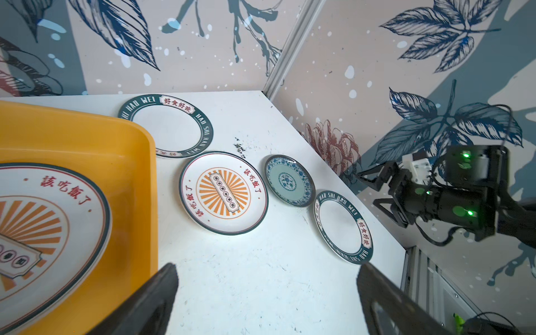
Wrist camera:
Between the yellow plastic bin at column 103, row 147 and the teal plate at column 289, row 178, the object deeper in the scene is the teal plate.
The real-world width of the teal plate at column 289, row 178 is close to six inches.
